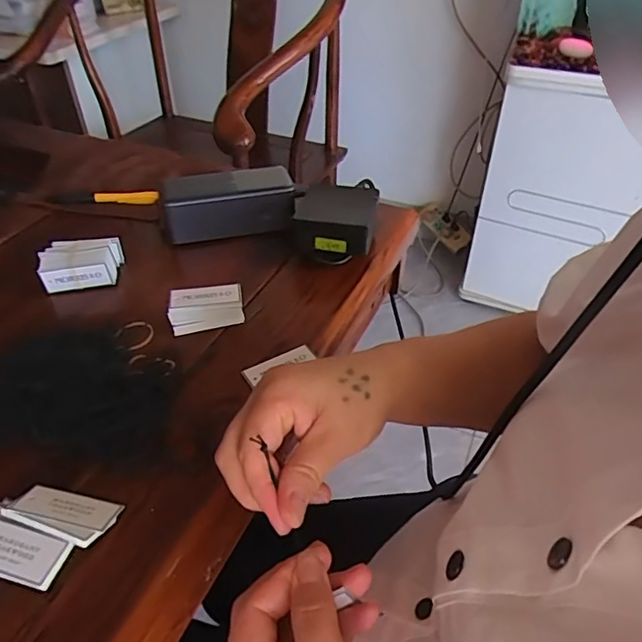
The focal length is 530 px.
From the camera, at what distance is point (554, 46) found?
1.188 meters

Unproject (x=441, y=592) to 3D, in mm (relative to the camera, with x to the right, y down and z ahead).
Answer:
(53, 119, 234)

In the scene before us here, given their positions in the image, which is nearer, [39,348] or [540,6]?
[39,348]

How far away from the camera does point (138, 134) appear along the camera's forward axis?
1.422m

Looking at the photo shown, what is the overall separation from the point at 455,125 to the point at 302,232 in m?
1.217

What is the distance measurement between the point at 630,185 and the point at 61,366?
1.322 meters

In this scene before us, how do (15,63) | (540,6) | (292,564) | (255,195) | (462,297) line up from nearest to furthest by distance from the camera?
(292,564)
(255,195)
(15,63)
(540,6)
(462,297)

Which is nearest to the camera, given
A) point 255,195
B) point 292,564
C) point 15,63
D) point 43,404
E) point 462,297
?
point 292,564

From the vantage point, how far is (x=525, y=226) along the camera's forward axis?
140.4 cm

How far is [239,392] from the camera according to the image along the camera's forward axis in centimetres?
38.8

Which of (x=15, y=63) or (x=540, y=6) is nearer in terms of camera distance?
(x=15, y=63)

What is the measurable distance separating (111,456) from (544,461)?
254 millimetres

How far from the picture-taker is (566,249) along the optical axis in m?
1.388

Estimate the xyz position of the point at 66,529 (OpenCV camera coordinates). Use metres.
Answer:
(-0.140, 0.115, 0.294)

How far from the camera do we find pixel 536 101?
4.013 feet

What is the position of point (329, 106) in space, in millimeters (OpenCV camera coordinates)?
(20, -525, 1307)

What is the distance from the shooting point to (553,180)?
132.0cm

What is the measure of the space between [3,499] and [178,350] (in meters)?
0.154

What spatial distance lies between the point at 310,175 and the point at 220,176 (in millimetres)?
921

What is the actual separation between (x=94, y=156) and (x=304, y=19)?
0.962 meters

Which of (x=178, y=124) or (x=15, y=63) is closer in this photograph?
(x=15, y=63)

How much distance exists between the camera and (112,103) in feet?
5.715

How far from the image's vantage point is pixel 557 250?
1.403 metres
